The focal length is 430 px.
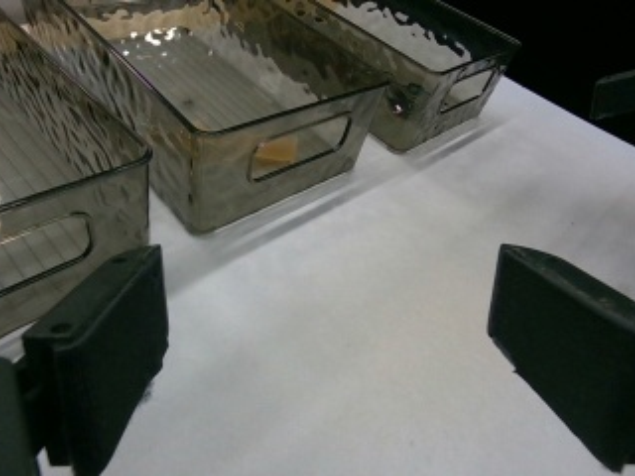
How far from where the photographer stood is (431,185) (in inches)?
14.05

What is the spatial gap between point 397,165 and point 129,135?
0.752 feet

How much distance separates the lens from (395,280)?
27.7cm

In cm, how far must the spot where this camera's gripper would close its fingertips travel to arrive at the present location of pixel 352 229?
18.7

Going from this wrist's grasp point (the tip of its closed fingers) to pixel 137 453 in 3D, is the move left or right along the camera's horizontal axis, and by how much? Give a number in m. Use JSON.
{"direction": "left", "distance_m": 0.079}

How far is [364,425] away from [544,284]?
14.9 cm

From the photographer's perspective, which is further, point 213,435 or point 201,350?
point 201,350

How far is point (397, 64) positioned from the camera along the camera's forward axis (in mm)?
337

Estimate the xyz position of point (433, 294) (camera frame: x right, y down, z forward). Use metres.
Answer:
(0.073, 0.036, 0.276)

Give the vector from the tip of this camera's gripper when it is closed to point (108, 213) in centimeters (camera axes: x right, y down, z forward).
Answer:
(-9.8, -1.9, 7.5)

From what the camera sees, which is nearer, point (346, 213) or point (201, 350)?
point (201, 350)

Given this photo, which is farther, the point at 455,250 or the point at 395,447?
the point at 455,250

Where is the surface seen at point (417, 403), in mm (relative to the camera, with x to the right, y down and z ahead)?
(51, 85, 223)

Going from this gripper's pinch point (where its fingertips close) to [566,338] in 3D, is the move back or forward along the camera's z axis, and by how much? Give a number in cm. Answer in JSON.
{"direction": "back", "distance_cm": 3.2}

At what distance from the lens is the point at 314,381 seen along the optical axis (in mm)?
217

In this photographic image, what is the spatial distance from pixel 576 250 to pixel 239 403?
11.24 inches

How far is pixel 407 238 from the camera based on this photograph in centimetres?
30.6

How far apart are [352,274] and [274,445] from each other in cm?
11.4

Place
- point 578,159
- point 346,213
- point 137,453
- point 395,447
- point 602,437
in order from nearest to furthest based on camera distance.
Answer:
1. point 602,437
2. point 137,453
3. point 395,447
4. point 346,213
5. point 578,159

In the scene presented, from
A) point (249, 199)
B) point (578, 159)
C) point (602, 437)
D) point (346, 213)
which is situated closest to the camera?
point (602, 437)

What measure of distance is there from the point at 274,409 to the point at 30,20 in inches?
13.73

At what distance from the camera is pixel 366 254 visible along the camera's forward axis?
0.937ft

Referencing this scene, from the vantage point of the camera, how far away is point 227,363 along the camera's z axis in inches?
8.33

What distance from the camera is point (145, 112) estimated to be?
0.238 metres

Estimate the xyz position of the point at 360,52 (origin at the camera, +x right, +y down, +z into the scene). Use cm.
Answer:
(3.5, -15.2, 35.5)

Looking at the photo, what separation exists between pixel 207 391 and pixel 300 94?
0.824 ft

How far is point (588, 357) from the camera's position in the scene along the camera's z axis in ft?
0.254
